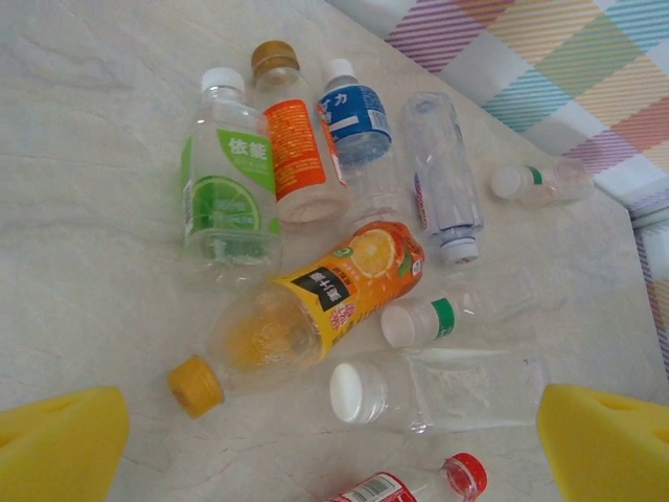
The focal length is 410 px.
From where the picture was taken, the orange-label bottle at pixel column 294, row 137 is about thirty centimetres away.
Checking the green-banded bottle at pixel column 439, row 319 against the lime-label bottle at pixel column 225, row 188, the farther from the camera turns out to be the green-banded bottle.
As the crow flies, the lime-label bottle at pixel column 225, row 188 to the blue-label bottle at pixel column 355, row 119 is fourteen centimetres.
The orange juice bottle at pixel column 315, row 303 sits twenty-five centimetres from the camera.
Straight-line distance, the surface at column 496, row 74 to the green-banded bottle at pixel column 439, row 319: thirty-eight centimetres.
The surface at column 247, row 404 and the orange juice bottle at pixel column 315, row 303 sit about nine centimetres from each other.
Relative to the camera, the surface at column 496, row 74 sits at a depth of fifty-four centimetres.
